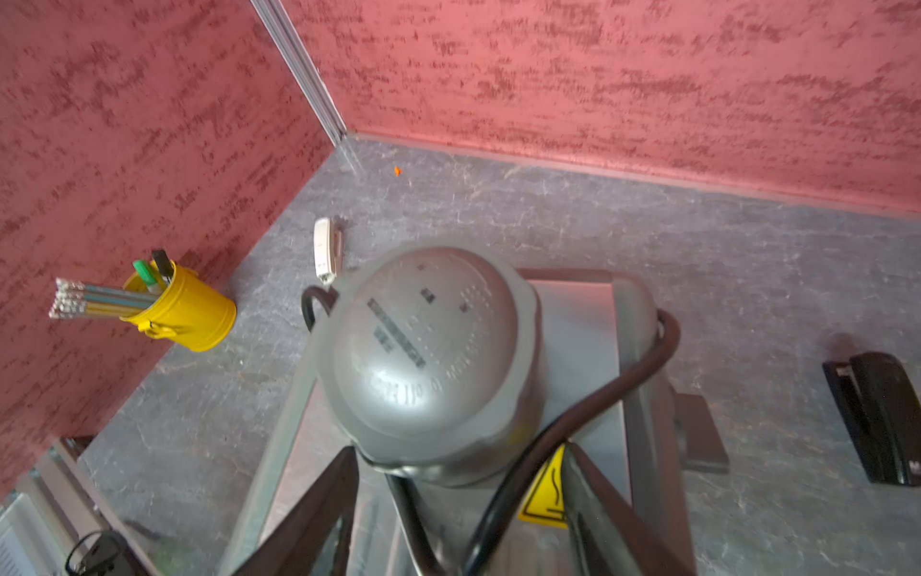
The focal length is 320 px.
Query: How far is it from the fingertips to the yellow warning sticker in meters? Leave out the unit.
Result: 0.038
